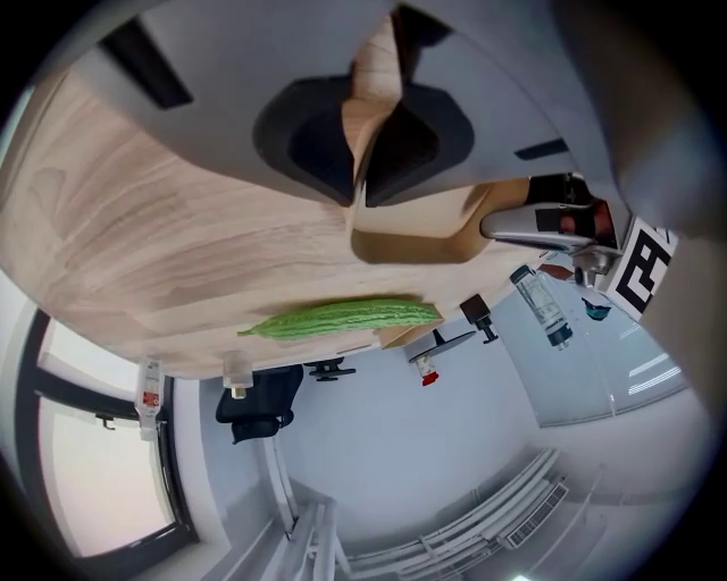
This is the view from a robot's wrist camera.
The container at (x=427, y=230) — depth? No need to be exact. around 16 centimetres
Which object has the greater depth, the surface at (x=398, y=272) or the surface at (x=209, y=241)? the surface at (x=398, y=272)
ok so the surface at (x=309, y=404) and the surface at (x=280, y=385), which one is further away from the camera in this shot the surface at (x=309, y=404)
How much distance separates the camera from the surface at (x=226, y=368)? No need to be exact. around 29 centimetres
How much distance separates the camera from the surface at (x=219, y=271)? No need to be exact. around 15 centimetres
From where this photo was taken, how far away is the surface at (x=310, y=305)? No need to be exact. around 25 centimetres
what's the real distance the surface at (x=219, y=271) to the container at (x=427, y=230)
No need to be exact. around 22 centimetres
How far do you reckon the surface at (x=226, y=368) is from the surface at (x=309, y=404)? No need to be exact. around 171 centimetres
